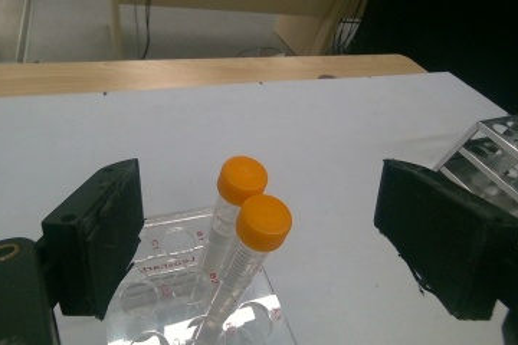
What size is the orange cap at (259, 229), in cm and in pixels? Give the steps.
Physical size ≈ 2.2 cm
Edges: (250, 248), (275, 198)
Size in the image = √((275 - 250)² + (248 - 198)²) = 56 px
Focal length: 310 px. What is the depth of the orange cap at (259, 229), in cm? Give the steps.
Depth = focal length · physical size / size in the image = 310 · 2.2 / 56 = 12.2 cm
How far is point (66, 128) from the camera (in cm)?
29.7
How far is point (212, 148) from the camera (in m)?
0.315
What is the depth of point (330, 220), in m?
0.280
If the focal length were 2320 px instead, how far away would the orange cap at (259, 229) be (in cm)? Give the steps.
Depth = focal length · physical size / size in the image = 2320 · 2.2 / 56 = 91.1 cm
